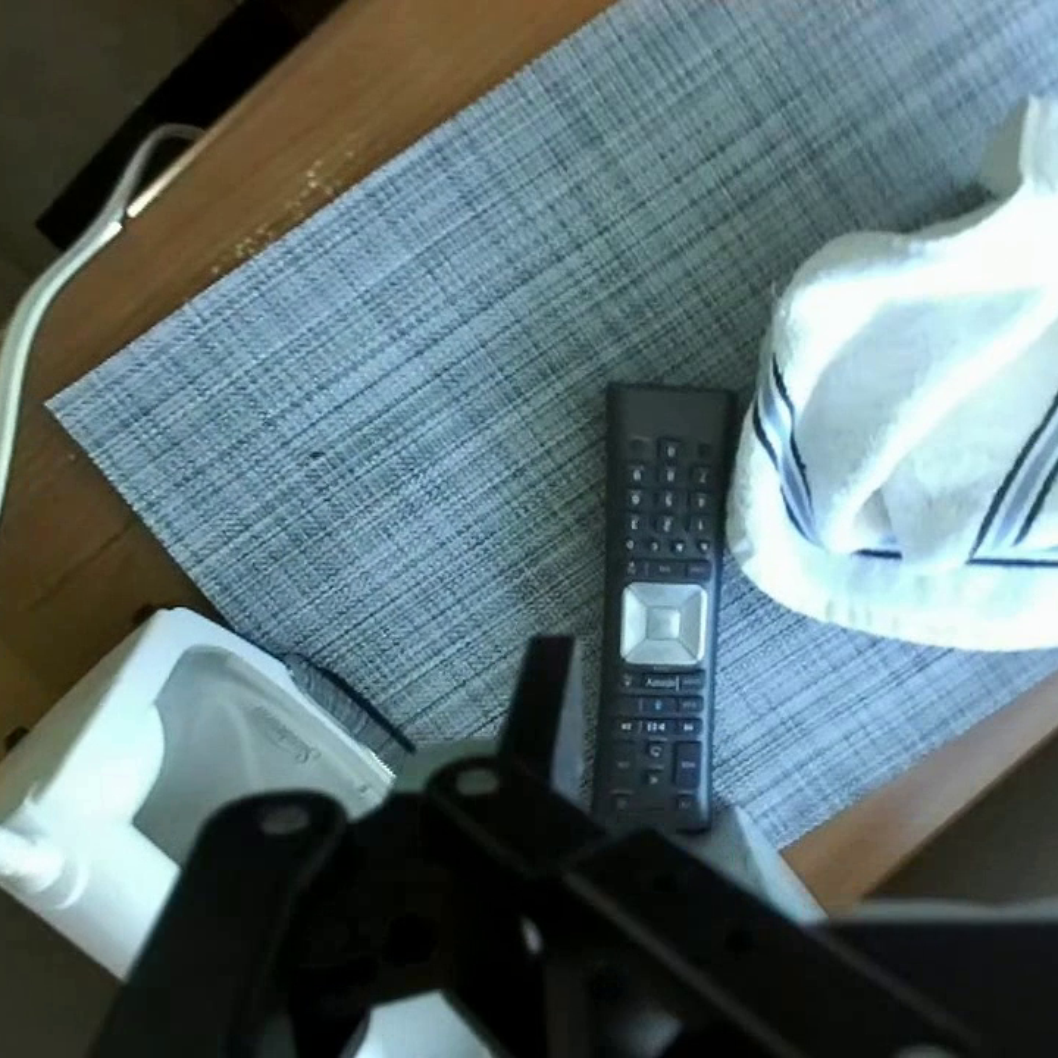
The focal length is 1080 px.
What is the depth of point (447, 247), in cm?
42.3
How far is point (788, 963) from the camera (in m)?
0.08
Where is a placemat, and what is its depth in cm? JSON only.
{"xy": [431, 366], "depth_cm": 43.2}
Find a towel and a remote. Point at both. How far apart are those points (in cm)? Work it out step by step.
Towel: pixel (988, 440), depth ~ 41.0 cm
Remote: pixel (660, 604), depth ~ 43.4 cm
Gap across the image ~ 14.0 cm
Depth gap = 43.4 - 41.0 = 2.4 cm
Distance = sqrt(gap across the image**2 + depth gap**2) = sqrt(14.0**2 + 2.4**2) = 14.2 cm
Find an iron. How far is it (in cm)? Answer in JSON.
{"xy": [115, 801], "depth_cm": 35.3}
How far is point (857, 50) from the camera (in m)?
0.42
